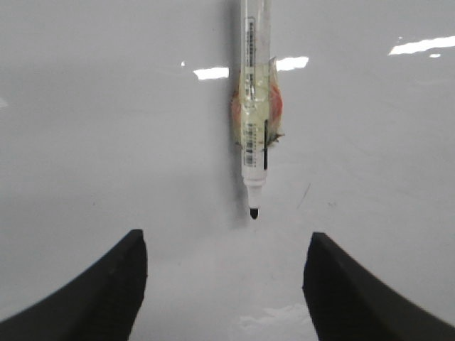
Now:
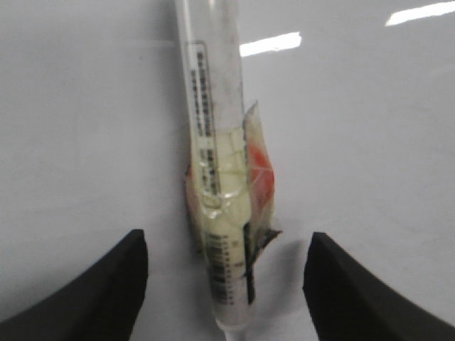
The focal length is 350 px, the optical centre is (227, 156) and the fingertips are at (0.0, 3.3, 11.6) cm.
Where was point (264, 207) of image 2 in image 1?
[275, 119]
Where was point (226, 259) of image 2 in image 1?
[254, 138]
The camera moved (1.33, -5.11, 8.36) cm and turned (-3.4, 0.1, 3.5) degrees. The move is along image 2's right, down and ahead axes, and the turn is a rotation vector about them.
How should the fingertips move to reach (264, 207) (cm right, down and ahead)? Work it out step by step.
Same point in image 1: (275, 119)
Lens distortion: small
Corrected for the turn = (275, 119) rotated by (3.4, -0.1, -3.5) degrees = (272, 95)
Shift in y = 95 - 207 = -112 px
Pixels from centre = 95 - 156 = -61 px
Depth = (focal length * move down - pixels from centre * move ahead) / shift = (350 * (-5.11) - (-61) * 8.36) / (-112) = (-1788.5 - (-509.96)) / (-112) = -1278.54 / (-112) = 11.4 cm
Right of the camera = (x - centre x) * depth / focal length = (264 - 227) * 11.4 / 350 = 1.2 cm
Down from the camera = (y - centre y) * depth / focal length = (207 - 156) * 11.4 / 350 = 1.7 cm
From the fingertips = (right, down, depth) - fingertips = (1.2, 1.7, 11.4) - (0.0, 3.3, 11.6) = (1.2, -1.6, -0.2) cm
If I closed now, would that point be between the fingertips? maybe
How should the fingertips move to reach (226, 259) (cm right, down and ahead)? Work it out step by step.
Same point in image 1: (254, 138)
Lens distortion: small
Corrected for the turn = (254, 138) rotated by (3.4, -0.1, -3.5) degrees = (252, 115)
Shift in y = 115 - 259 = -144 px
Pixels from centre = 115 - 156 = -41 px
Depth = (focal length * move down - pixels from centre * move ahead) / shift = (350 * (-5.11) - (-41) * 8.36) / (-144) = (-1788.5 - (-342.76)) / (-144) = -1445.74 / (-144) = 10.0 cm
Right of the camera = (x - centre x) * depth / focal length = (226 - 227) * 10.0 / 350 = 0.0 cm
Down from the camera = (y - centre y) * depth / focal length = (259 - 156) * 10.0 / 350 = 2.9 cm
From the fingertips = (right, down, depth) - fingertips = (0.0, 2.9, 10.0) - (0.0, 3.3, 11.6) = (0.0, -0.4, -1.6) cm
If I closed now, would that point be between the fingertips? yes
